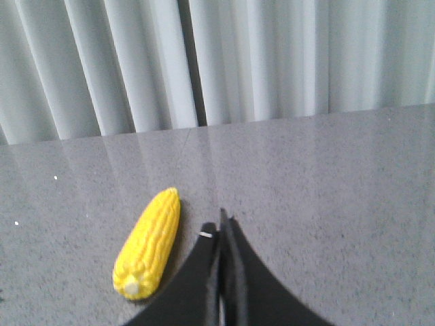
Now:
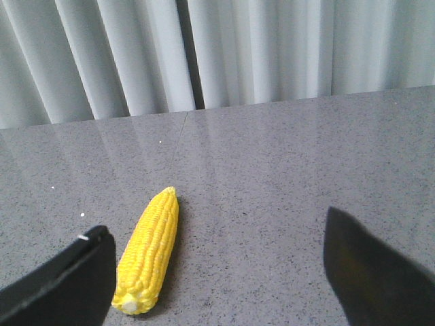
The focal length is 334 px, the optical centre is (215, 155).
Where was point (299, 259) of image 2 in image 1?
[296, 251]
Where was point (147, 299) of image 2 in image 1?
[148, 282]
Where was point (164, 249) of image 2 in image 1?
[165, 238]
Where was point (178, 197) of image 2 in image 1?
[180, 199]
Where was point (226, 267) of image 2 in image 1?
hidden
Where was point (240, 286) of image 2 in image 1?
hidden
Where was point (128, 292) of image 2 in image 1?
[130, 273]
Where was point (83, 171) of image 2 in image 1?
[89, 179]
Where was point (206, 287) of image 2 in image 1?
hidden
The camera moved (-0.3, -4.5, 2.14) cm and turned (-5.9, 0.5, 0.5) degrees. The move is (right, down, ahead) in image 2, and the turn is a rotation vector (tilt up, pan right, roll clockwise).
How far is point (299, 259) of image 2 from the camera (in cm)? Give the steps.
Same point in image 1: (296, 251)
Lens distortion: small
Without the rotation = (296, 251) rotated by (5.9, -0.5, -0.5) degrees = (292, 214)
Disparity in y = 214 - 259 = -45 px
Pixels from centre = 214 - 155 = 59 px
Depth = (focal length × move down - pixels from centre × move ahead) / disparity = (334 × (-4.5) - 59 × 2.14) / (-45) = (-1503 - 126.26) / (-45) = -1629.26 / (-45) = 36.2 cm
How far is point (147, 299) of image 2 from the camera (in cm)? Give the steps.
Same point in image 1: (148, 282)
Lens distortion: small
Without the rotation = (148, 282) rotated by (5.9, -0.5, -0.5) degrees = (148, 245)
Disparity in y = 245 - 299 = -54 px
Pixels from centre = 245 - 155 = 90 px
Depth = (focal length × move down - pixels from centre × move ahead) / disparity = (334 × (-4.5) - 90 × 2.14) / (-54) = (-1503 - 192.6) / (-54) = -1695.6 / (-54) = 31.4 cm
